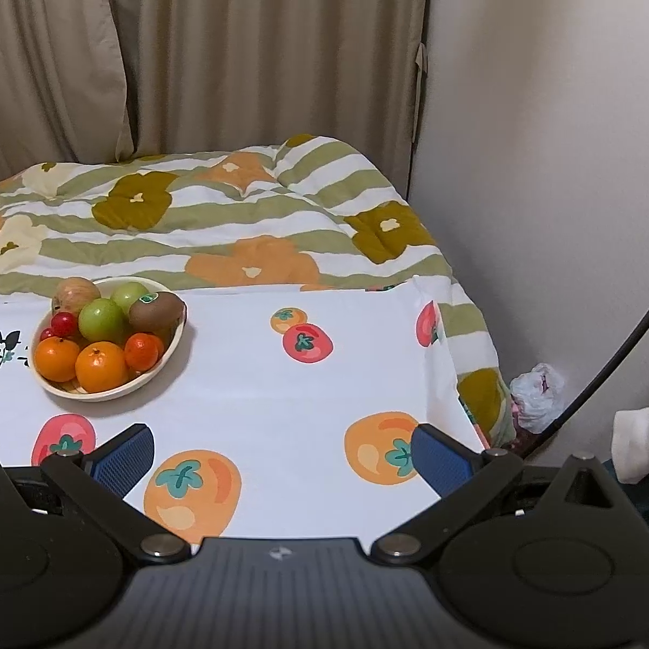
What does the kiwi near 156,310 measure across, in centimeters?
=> I'd estimate 4.3cm.
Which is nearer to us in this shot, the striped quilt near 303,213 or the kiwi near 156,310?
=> Going with the kiwi.
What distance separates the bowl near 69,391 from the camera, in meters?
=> Around 0.417m.
